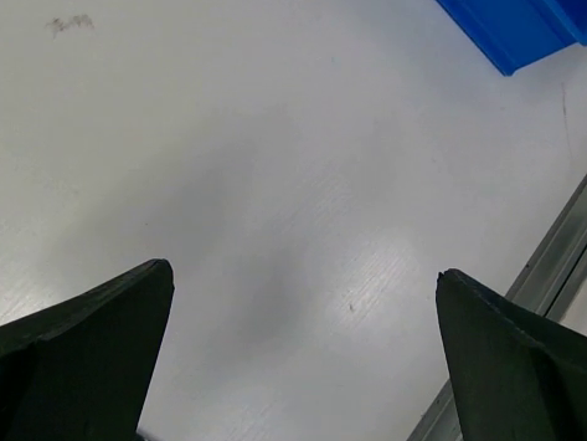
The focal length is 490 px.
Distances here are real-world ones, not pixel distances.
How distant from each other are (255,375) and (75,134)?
0.20m

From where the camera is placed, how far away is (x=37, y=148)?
306mm

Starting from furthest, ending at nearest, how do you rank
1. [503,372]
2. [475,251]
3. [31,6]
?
[475,251] > [31,6] > [503,372]

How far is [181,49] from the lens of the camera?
1.129ft

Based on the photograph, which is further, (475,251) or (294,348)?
(475,251)

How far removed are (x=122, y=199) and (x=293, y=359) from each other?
16.2 centimetres

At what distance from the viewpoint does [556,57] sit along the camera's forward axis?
48.4cm

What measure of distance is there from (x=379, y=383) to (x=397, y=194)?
0.495 ft

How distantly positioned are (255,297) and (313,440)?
0.11 meters

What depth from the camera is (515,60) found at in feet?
1.41

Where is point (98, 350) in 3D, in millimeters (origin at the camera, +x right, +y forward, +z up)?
(-41, 105, -28)

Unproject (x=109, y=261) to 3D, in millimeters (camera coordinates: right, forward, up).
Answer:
(-116, 314, -26)

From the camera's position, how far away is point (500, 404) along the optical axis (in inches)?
3.68

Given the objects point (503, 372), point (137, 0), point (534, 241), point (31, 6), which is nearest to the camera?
point (503, 372)

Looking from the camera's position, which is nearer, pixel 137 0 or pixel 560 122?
pixel 137 0

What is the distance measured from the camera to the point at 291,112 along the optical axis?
370mm

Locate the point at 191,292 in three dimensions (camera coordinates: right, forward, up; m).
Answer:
(-0.068, 0.331, -0.048)

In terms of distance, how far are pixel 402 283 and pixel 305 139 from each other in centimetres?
13.9

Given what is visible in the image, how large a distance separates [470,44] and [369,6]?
109 millimetres

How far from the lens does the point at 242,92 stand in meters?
0.36

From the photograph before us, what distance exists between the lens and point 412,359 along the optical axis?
388 millimetres

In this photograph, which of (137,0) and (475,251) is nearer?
(137,0)

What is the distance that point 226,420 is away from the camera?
0.33 metres
